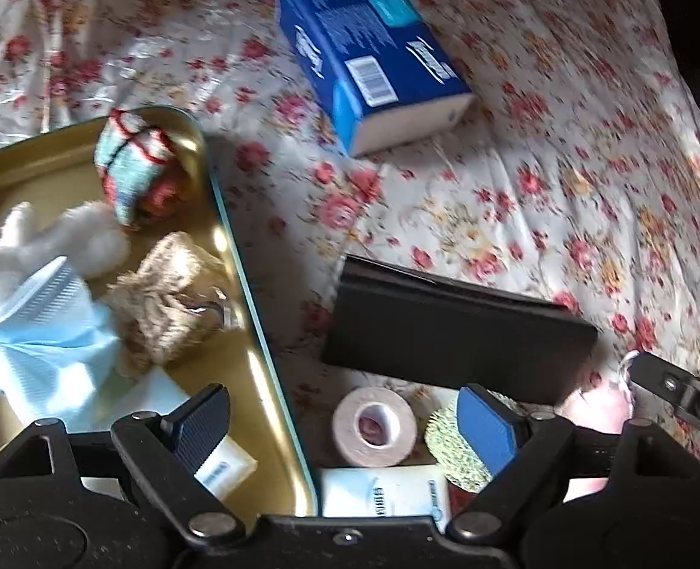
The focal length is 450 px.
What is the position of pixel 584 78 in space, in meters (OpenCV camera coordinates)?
(0.266, -0.234, 0.422)

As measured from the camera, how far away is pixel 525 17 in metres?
0.439

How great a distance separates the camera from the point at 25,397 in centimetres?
17.1

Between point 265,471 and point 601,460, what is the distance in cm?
18.8

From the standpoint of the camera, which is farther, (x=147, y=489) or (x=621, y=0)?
(x=621, y=0)

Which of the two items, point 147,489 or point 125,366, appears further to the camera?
point 125,366

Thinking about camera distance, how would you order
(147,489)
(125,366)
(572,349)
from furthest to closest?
1. (572,349)
2. (125,366)
3. (147,489)

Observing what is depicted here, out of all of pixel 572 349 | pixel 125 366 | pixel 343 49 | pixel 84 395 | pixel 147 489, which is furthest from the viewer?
pixel 343 49

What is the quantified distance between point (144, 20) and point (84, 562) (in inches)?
16.14

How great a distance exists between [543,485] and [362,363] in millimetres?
202

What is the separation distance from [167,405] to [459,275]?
0.212m

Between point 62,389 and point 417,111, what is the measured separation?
10.81 inches

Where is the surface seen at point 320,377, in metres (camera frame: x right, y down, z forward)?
(-0.018, 0.057, 0.272)

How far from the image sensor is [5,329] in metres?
0.172

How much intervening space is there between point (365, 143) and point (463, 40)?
19.7 cm

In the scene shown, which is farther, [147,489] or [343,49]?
[343,49]

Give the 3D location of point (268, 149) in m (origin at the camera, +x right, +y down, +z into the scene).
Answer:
(-0.059, -0.098, 0.314)

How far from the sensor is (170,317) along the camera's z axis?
0.726 feet

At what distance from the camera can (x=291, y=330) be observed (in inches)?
11.08

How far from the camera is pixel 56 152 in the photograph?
26.5 centimetres

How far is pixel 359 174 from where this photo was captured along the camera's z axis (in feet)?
1.056

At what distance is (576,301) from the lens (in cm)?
31.0

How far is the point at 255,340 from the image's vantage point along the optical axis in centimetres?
25.0
